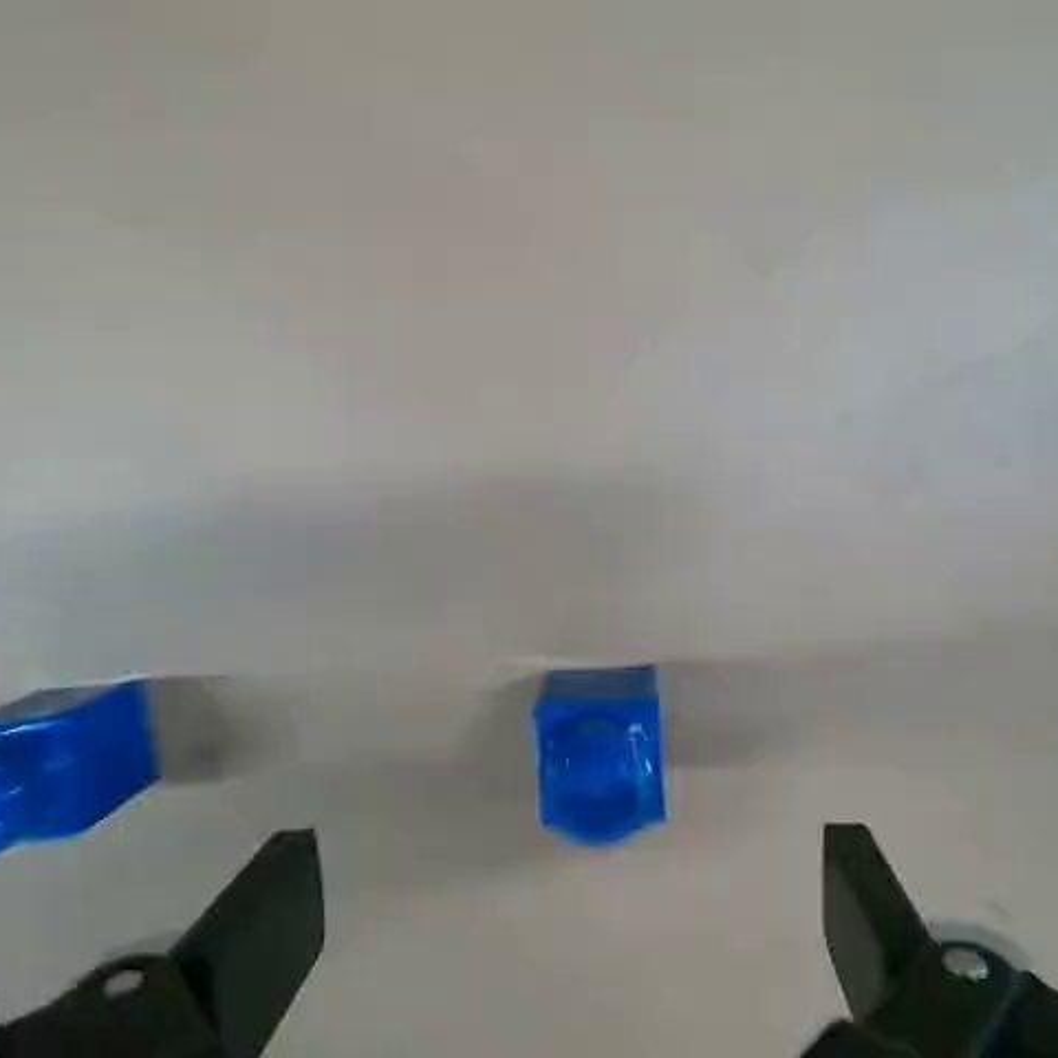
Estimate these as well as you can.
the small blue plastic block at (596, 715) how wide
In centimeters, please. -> Looks like 3.3 centimeters.
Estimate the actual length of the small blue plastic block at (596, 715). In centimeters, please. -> Maybe 5.0 centimeters.
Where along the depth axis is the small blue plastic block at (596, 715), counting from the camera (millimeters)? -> Depth: 228 millimeters.
